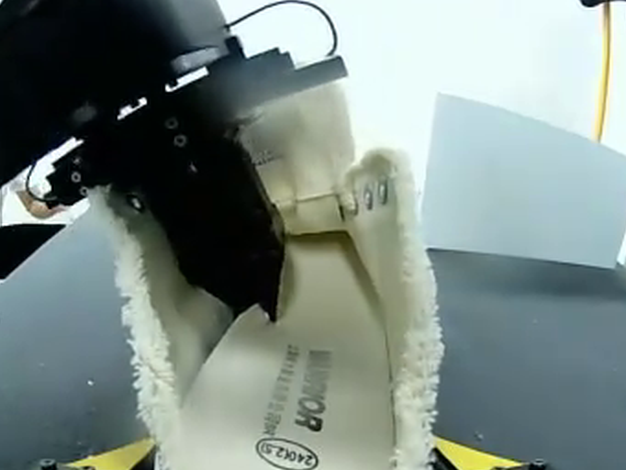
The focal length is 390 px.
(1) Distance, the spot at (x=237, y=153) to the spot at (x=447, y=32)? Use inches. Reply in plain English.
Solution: approx 55.8 inches
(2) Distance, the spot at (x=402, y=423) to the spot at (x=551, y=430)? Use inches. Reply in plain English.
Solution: approx 4.3 inches
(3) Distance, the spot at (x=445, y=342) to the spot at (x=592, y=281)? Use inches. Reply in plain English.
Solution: approx 9.7 inches
